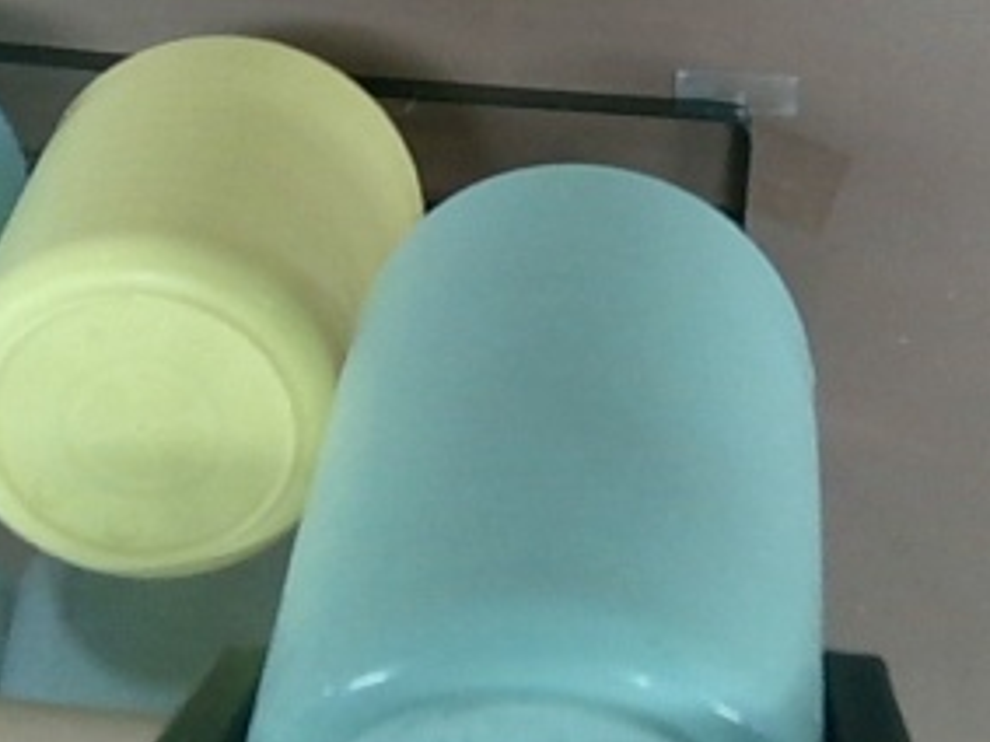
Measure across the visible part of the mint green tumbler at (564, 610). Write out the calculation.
True size: about 5.7 cm
Edges: (286, 602), (821, 618)
Size in pixels = sqrt((821 - 286)^2 + (618 - 602)^2) = 535 px
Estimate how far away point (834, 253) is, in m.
0.35
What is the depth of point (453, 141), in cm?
34.7
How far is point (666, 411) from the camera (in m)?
0.15
